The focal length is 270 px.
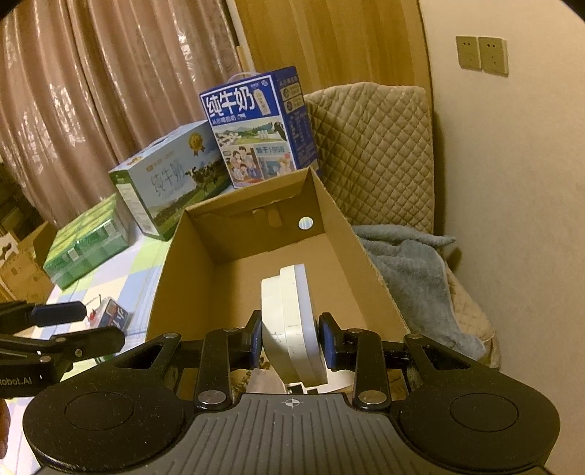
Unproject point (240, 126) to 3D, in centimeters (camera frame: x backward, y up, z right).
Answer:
(-56.9, 28.7, -11.9)

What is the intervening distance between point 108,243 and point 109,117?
1.043 m

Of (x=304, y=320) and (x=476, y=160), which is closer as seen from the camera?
(x=304, y=320)

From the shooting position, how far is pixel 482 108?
484 mm

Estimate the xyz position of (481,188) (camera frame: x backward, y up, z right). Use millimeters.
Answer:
(-612, 178, 522)

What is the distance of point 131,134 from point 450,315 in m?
1.711

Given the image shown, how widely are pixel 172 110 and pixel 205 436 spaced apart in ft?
5.203

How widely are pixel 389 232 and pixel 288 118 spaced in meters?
0.442

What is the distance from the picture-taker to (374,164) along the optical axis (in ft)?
2.299

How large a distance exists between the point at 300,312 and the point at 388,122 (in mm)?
686

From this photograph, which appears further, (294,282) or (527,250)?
(527,250)

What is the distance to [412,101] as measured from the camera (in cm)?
60.5

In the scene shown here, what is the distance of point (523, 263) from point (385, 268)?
15.12 inches

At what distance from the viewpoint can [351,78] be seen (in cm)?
61.0

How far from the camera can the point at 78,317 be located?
0.185 meters

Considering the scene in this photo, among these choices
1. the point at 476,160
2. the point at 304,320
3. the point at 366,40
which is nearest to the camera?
the point at 304,320

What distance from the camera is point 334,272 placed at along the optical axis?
1.343 feet

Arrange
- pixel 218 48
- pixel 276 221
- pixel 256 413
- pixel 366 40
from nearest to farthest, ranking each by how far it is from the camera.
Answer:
pixel 256 413, pixel 276 221, pixel 366 40, pixel 218 48

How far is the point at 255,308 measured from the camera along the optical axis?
0.393m

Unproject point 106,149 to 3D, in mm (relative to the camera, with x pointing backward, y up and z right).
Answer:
(-1285, 621, -1122)

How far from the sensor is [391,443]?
0.042m

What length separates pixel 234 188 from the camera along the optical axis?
72.6cm

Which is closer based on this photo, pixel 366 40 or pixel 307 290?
pixel 307 290
